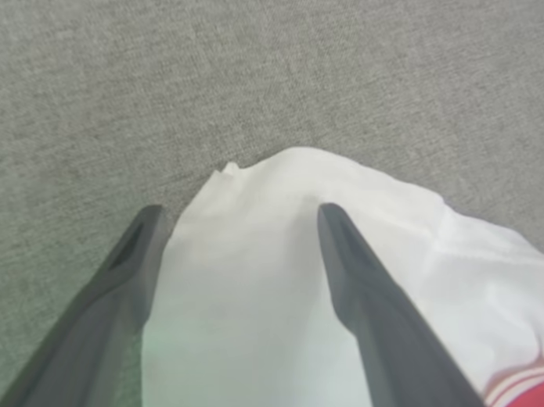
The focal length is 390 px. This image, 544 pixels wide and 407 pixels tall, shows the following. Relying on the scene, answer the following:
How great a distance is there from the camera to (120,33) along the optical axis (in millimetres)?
124

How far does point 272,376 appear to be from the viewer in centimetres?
11.4

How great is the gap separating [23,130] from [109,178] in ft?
0.094

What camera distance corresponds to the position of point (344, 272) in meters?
0.083

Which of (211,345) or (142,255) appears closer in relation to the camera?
(142,255)

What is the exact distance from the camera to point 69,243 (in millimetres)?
113

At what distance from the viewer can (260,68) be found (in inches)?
5.41

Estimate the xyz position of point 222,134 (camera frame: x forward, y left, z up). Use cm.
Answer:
(13.1, 1.7, 2.4)

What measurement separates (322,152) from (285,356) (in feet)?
0.224

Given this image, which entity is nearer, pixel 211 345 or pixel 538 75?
pixel 211 345

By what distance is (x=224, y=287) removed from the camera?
0.375 feet

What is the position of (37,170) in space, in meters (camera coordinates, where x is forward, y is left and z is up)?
(0.112, 0.070, 0.010)

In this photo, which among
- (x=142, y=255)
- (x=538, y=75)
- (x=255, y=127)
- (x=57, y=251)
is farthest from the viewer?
(x=538, y=75)

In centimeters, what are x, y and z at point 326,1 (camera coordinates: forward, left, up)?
(15.0, -2.1, 8.0)

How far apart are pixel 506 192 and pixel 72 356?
17.2 cm

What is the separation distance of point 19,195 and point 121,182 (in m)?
0.029

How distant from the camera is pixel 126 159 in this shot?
4.73 inches

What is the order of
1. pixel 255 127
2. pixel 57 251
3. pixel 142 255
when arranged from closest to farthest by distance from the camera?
1. pixel 142 255
2. pixel 57 251
3. pixel 255 127

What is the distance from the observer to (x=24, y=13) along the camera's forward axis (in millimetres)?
116

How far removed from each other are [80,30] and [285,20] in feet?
0.236

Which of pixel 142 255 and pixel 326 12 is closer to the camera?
pixel 142 255

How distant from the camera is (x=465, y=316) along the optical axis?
0.134m

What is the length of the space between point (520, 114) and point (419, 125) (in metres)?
0.057
